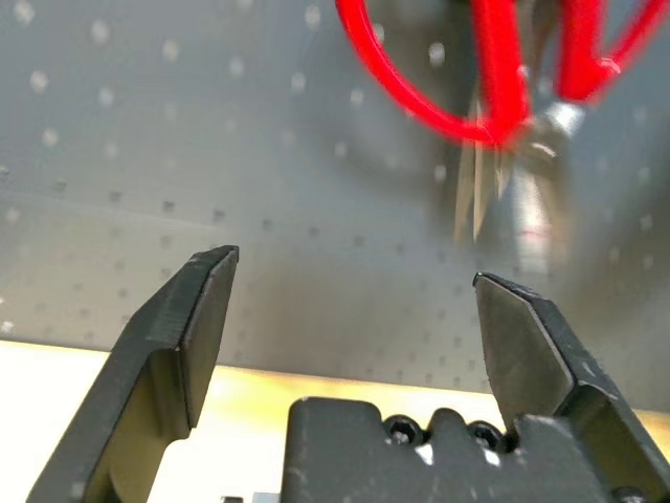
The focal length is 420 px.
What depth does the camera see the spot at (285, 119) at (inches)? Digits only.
6.5
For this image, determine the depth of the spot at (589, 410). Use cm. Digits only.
7.6
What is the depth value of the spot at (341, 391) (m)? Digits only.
0.301
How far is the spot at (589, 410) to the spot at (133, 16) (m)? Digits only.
0.170
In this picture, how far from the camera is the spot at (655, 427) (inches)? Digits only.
13.1
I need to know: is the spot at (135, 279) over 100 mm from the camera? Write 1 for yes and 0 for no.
1
